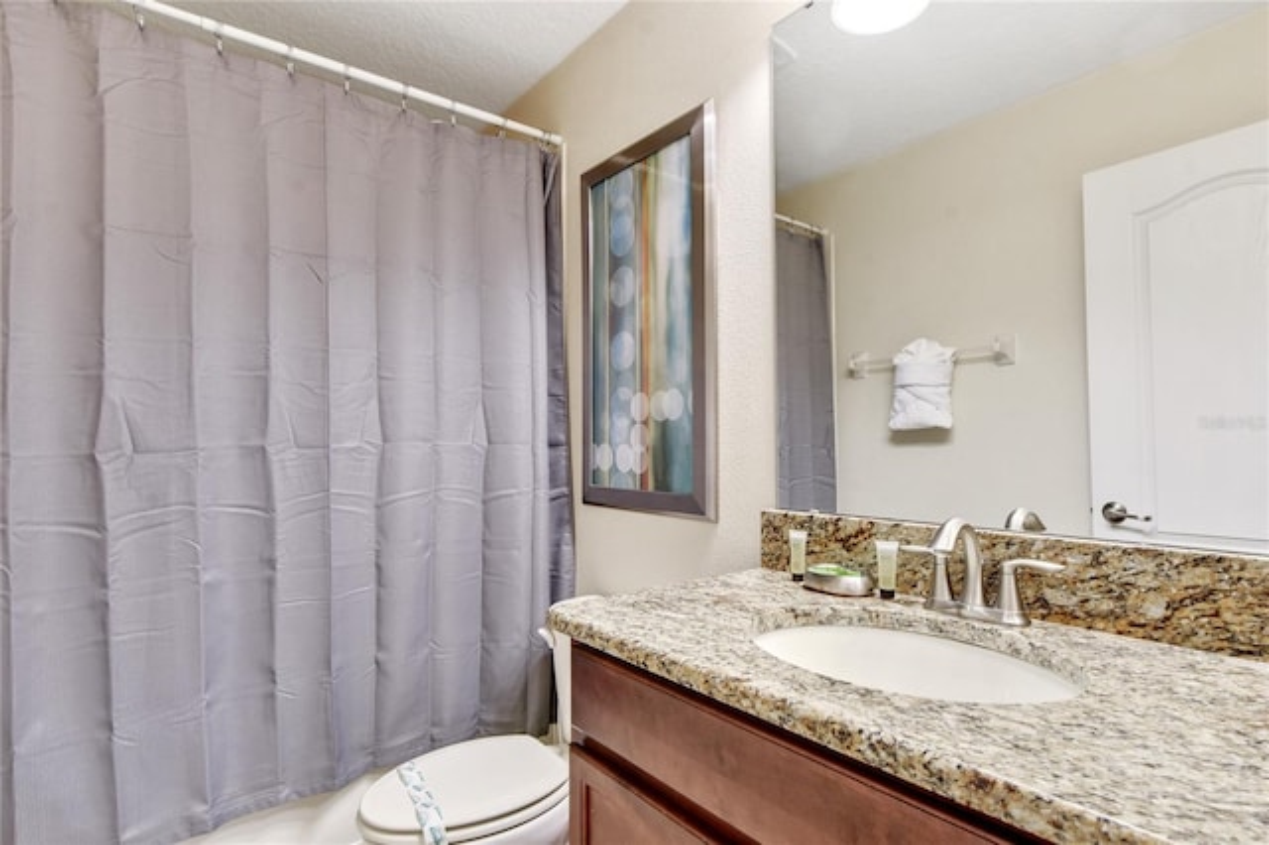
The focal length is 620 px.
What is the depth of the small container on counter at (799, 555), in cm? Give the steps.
Edges: (798, 529), (798, 581)
True size ≈ 10.0 cm
Size in pixels = 581 − 529 = 52 px
Depth = focal length × true size / size in pixels = 620 × 10.0 / 52 = 119.2 cm
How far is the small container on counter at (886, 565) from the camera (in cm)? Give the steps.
Edges: (886, 539), (886, 599)
True size ≈ 9.9 cm
Size in pixels = 599 − 539 = 60 px
Depth = focal length × true size / size in pixels = 620 × 9.9 / 60 = 102.3 cm
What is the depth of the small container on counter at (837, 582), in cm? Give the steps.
Edges: (803, 574), (872, 587)
True size ≈ 12.1 cm
Size in pixels = √((872 − 803)² + (587 − 574)²) = 70 px
Depth = focal length × true size / size in pixels = 620 × 12.1 / 70 = 107.2 cm
